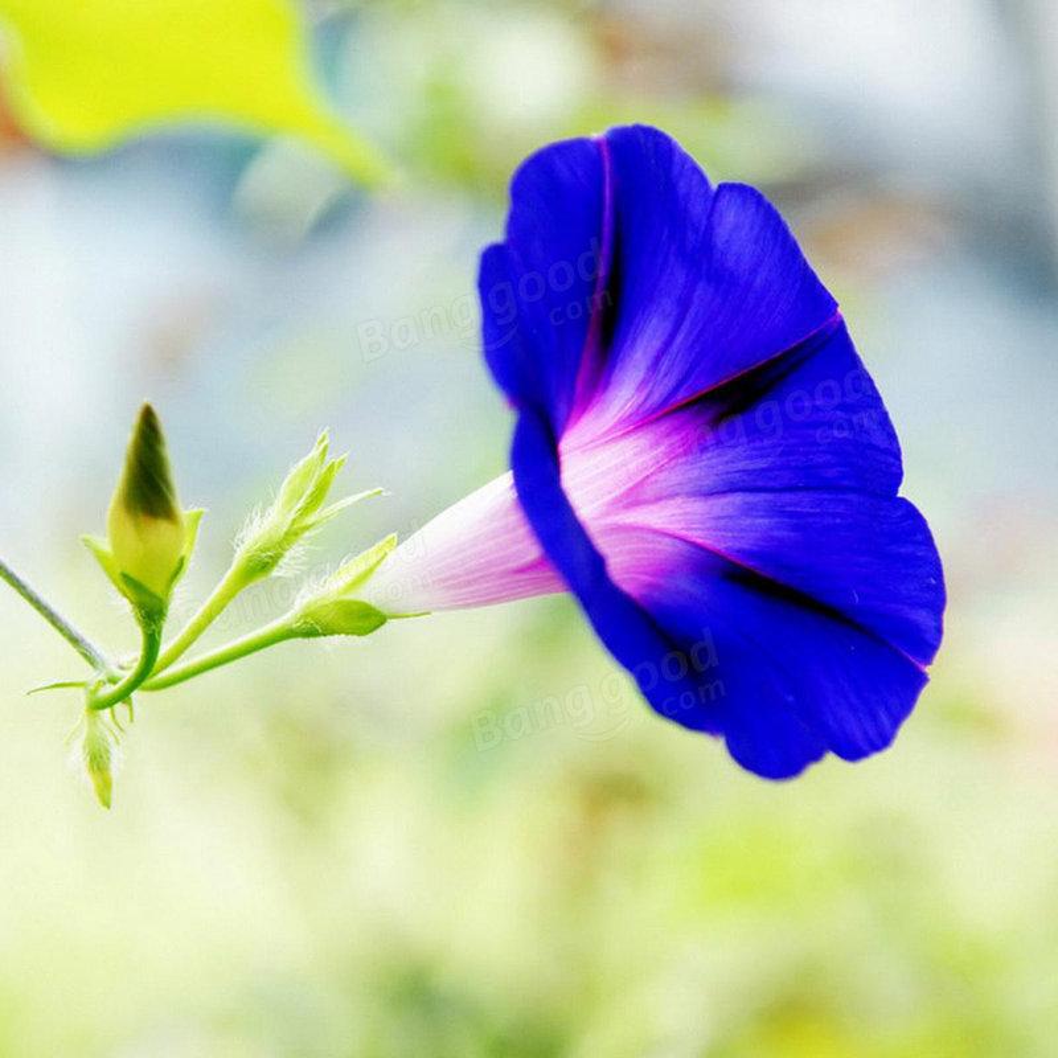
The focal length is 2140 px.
Which of the green flower stem @ 228,653 and the flower trumpet shape is the camera farther from? Answer: The flower trumpet shape
Of the spot at 73,106 and the green bud @ 147,524, which one is farther from the camera? Answer: The spot at 73,106
Let me know the depth of the pointed bud tip. Answer: Around 17.7 cm
The green sepal @ 340,602 — depth? Answer: Around 19.6 cm
Depth to the spot at 74,25, please. Answer: Around 22.2 cm
What's the camera depth reading for the spot at 706,298? Answer: Around 21.0 cm
